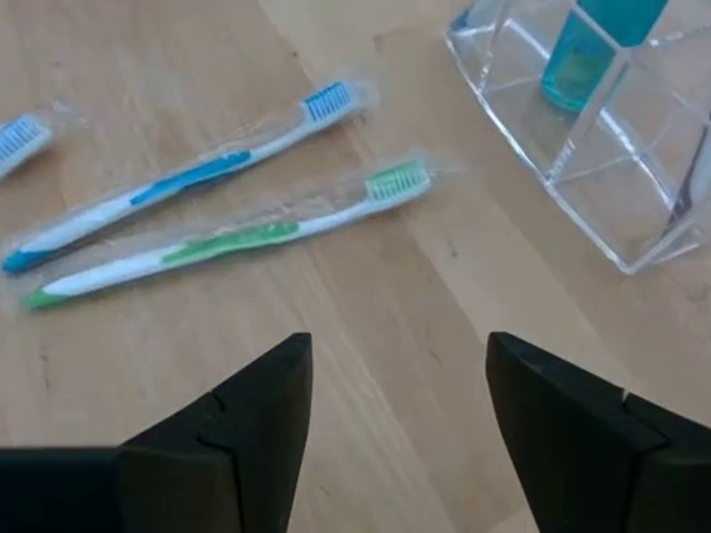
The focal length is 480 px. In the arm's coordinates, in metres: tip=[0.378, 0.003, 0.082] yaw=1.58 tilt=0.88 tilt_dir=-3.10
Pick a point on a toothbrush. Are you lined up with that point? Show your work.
Toothbrush: pixel (399, 184)
Spot straight below the gripper: (389, 428)
Offset right in the image ≈ 0.007 m
Offset up in the image ≈ 0.107 m
Image right, in the arm's axes = (cos(yaw), sin(yaw)) = (cos(1.58), sin(1.58)) = (-0.009, 1.000)
Image up, in the arm's axes = (-sin(yaw), cos(yaw)) = (-1.000, -0.009)
Move = offset right * image right + offset up * image up = 0.007 * (-0.009, 1.000) + 0.107 * (-1.000, -0.009) = (-0.107, 0.006) m
Goal = tip + move = (0.378, 0.003) + (-0.107, 0.006) = (0.271, 0.009) m
Length of the move = sqrt((-0.107)^2 + 0.006^2) = 0.107 m
Lined up (within 0.02 m)? 0.107 >= 0.02, so no
